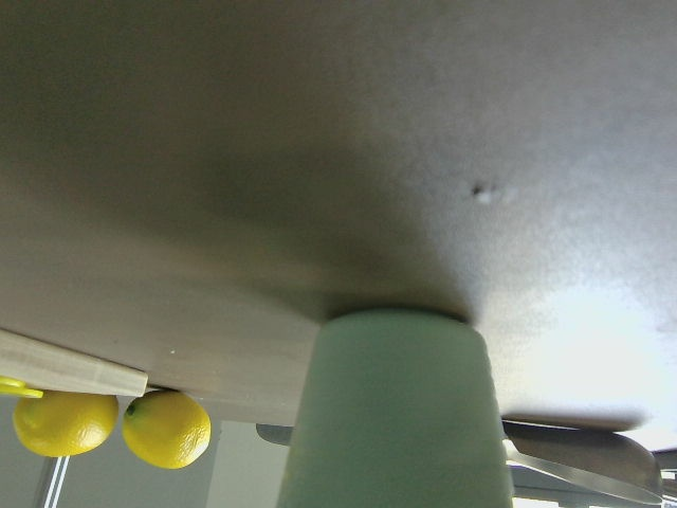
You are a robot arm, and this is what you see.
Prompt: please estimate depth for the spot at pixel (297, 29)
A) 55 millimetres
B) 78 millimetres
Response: A

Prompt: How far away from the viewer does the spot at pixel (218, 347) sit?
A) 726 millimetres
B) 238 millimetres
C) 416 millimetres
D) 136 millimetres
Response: B

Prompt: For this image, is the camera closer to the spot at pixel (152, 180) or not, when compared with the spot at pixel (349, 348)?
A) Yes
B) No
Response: A

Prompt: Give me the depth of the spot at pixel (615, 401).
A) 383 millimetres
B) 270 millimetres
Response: B

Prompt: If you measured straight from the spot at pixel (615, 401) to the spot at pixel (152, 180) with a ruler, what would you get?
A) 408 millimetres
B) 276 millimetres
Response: B

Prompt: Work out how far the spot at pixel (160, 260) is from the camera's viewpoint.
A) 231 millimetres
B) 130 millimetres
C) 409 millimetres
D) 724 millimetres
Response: B

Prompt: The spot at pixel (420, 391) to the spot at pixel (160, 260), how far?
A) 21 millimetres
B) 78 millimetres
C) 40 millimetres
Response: B

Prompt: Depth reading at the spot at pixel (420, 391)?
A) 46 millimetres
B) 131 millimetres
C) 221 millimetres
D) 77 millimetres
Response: B

